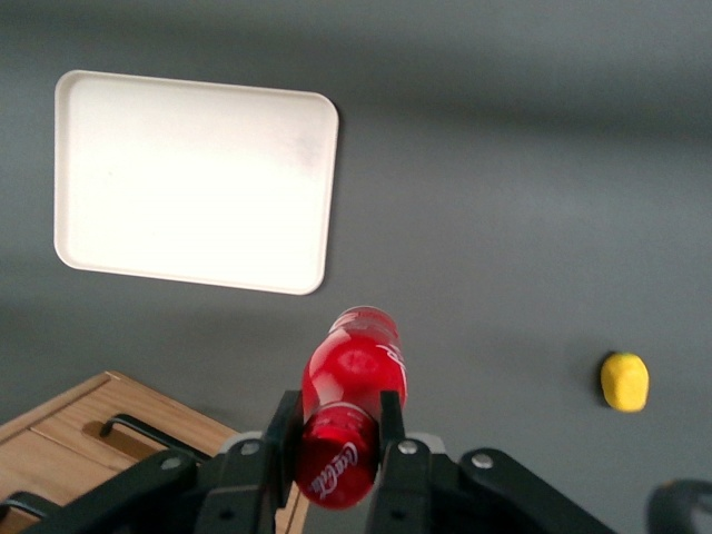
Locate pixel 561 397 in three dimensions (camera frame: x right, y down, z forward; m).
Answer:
(0.283, 0.184, 0.602)

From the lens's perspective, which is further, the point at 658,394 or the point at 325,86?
the point at 658,394

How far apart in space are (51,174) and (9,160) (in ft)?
0.199

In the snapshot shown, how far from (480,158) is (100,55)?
522 millimetres

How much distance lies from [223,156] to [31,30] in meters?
0.299

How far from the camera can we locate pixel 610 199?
0.565m

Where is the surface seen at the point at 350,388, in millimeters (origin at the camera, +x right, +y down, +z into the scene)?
(-4, 49, 175)

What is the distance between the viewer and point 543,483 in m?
0.095

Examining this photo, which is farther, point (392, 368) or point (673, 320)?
point (673, 320)

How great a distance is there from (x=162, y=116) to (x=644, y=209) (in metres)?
0.656

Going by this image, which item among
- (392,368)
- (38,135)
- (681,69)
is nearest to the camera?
(392,368)

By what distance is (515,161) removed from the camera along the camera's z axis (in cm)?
56.3

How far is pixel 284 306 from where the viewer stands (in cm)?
60.0

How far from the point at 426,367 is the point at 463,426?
0.104m

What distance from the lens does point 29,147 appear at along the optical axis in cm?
58.4

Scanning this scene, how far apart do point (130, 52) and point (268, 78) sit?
0.616ft

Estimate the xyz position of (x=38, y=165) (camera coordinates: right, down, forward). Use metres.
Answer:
(-0.446, -0.141, 0.587)

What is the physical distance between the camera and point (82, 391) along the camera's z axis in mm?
550

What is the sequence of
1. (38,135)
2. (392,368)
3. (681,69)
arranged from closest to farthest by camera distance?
(392,368) < (681,69) < (38,135)

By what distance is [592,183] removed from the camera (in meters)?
0.563

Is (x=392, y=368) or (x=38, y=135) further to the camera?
(x=38, y=135)

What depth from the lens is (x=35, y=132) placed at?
0.581 m

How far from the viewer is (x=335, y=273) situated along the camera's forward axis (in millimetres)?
591
